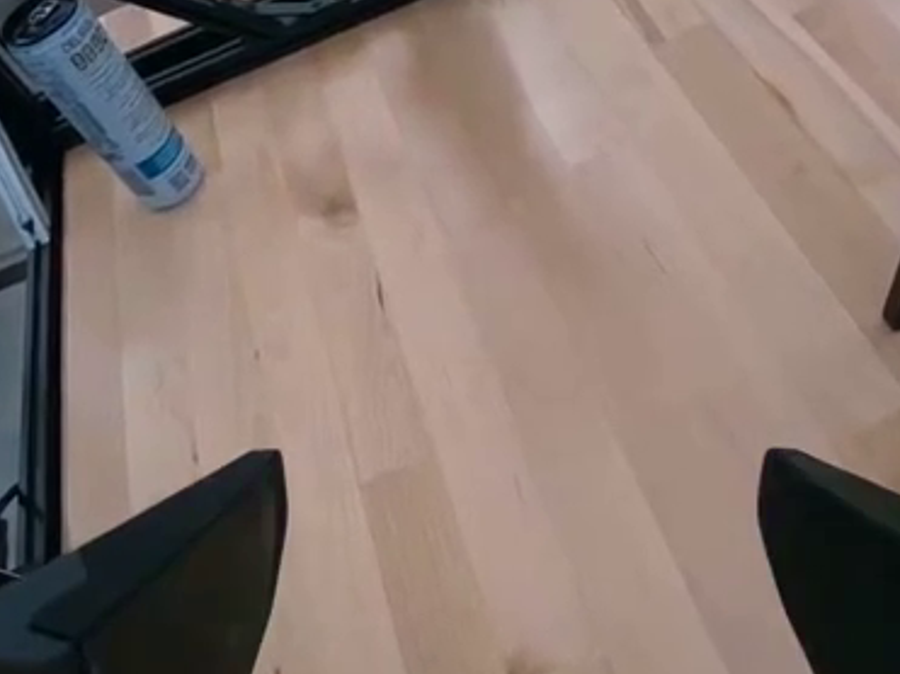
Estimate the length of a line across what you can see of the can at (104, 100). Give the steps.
Physical size ~ 5.5 cm
Endpoints: (73, 127), (136, 73)
Size in pixels = sqrt((136 - 73)**2 + (127 - 73)**2) = 83 px
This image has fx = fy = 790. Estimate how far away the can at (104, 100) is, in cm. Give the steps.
Distance = focal length * physical size / size in pixels = 790 * 5.5 / 83 = 52.3 cm
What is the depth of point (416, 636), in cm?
39.3
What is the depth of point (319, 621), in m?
0.409
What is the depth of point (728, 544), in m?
0.377
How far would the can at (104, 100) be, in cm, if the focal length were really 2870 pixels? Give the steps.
Distance = focal length * physical size / size in pixels = 2870 * 5.5 / 83 = 190.2 cm
